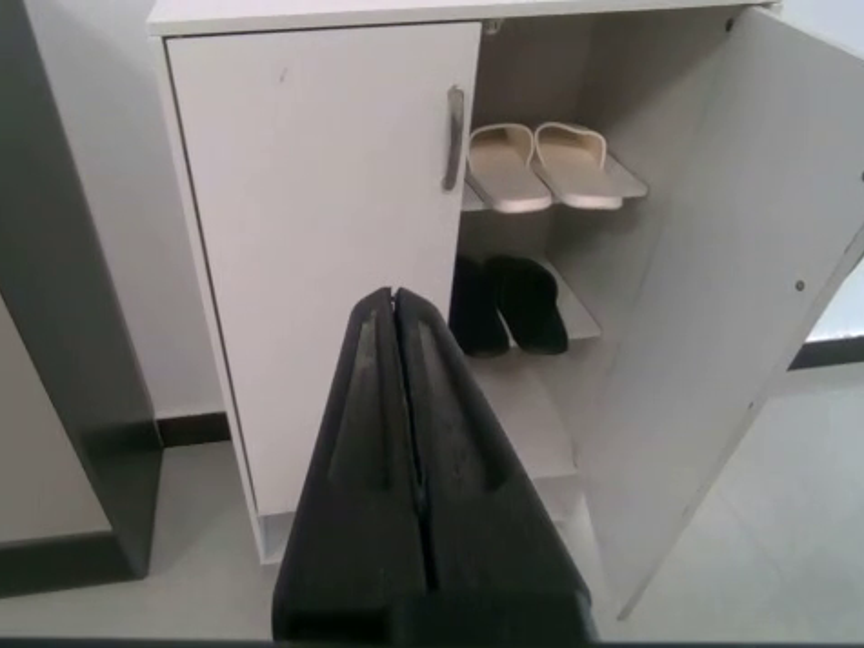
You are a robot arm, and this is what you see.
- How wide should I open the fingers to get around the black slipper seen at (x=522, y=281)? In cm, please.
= 8.0
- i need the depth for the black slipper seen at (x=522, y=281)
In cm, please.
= 79.6
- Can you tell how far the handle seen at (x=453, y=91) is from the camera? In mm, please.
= 478
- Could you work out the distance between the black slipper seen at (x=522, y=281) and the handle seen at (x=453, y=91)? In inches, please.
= 14.7
